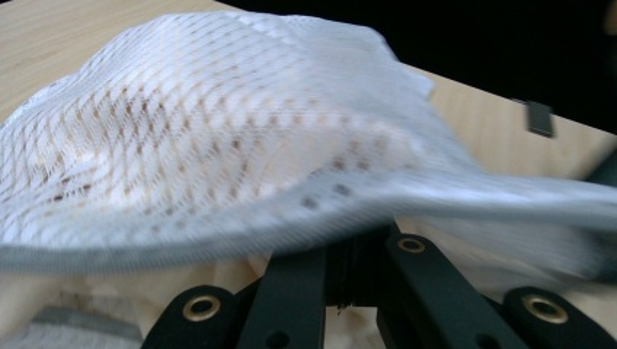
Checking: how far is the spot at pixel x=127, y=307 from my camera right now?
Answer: 5.5 inches
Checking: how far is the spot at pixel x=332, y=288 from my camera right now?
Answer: 3.3 inches
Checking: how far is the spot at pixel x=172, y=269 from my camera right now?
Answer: 6.3 inches
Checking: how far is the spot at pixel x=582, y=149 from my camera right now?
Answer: 10.1 inches
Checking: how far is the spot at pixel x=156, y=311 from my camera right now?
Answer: 5.6 inches
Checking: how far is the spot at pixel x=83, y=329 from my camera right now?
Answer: 5.5 inches
